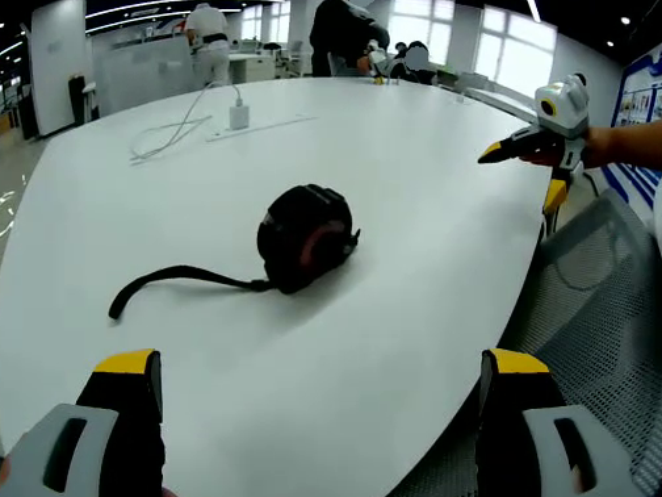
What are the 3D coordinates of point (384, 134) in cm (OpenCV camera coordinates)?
(12.8, -27.0, 61.8)

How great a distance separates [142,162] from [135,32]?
6652mm

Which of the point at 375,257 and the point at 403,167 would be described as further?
the point at 403,167

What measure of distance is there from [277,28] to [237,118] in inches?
265.76

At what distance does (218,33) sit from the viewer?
73.47 inches

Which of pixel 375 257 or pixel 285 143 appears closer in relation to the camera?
pixel 375 257

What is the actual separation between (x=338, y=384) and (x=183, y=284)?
0.170 meters

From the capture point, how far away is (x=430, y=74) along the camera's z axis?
6.023 feet

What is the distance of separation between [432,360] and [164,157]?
53.4 cm

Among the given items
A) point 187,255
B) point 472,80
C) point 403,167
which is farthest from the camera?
point 472,80

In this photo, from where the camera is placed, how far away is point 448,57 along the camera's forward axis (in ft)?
13.730

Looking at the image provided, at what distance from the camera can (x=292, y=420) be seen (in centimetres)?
17.0

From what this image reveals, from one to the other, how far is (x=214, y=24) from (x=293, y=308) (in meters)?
2.817

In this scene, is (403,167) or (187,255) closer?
(187,255)

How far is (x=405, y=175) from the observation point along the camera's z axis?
461 millimetres

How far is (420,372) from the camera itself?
207 millimetres

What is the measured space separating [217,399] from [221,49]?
9.412ft

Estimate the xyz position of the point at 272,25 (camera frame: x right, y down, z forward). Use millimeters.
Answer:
(-1433, -5337, 5027)

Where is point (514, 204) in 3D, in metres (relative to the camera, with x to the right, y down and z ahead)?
(0.349, -0.077, 0.443)

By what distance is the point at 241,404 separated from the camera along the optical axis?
0.172 meters

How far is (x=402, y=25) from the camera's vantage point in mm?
4406

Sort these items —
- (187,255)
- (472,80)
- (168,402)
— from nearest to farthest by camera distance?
(168,402)
(187,255)
(472,80)

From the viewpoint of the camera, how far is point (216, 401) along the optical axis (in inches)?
6.69
